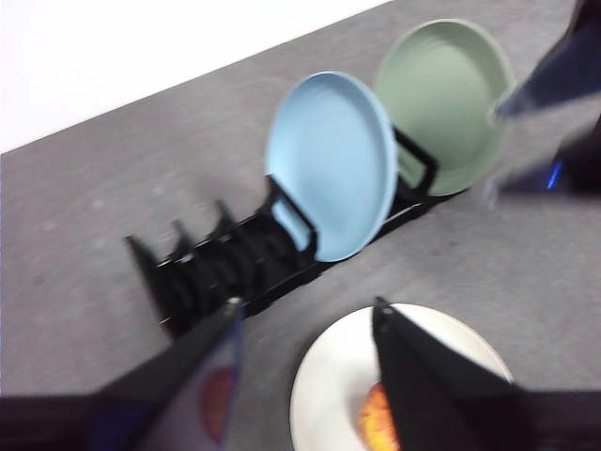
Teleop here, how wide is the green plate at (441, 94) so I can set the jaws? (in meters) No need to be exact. 0.15 m.
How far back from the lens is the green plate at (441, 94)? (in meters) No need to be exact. 0.52 m.
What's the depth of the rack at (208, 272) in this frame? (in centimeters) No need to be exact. 49 cm.
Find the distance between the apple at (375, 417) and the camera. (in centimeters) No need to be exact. 34 cm.
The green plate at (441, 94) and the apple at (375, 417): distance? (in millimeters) 377 mm.
